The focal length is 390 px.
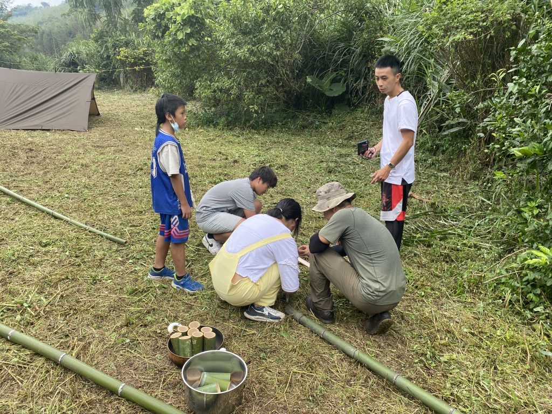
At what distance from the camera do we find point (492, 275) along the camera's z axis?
9.59ft

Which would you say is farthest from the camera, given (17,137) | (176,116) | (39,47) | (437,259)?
(39,47)

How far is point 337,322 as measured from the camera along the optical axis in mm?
2621

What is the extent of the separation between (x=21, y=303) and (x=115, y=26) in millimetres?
30335

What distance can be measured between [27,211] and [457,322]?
4.25 m

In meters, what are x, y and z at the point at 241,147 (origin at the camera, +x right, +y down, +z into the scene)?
(-0.62, -1.06, 6.96)

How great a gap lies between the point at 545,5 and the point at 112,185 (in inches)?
207

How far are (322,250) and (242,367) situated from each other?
2.91 ft

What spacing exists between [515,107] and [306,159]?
11.6 ft

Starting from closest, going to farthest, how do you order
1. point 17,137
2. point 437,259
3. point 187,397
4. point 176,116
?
point 187,397, point 176,116, point 437,259, point 17,137

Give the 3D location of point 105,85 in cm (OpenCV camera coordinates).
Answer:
(-736, -522, 1681)

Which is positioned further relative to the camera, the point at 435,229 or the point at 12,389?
the point at 435,229

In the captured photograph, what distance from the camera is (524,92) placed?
2.90 metres

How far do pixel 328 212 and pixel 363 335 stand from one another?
2.69ft

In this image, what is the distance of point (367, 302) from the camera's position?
2377 mm

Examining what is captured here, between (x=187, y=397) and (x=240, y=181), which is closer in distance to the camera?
(x=187, y=397)

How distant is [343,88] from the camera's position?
8250 millimetres

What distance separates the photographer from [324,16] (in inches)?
307

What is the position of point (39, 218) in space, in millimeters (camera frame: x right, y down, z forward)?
(-2428, 119, 4004)

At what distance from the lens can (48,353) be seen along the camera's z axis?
2.18 meters

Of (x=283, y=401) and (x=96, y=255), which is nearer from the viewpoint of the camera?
(x=283, y=401)

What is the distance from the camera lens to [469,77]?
505 centimetres

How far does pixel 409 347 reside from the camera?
2.39m
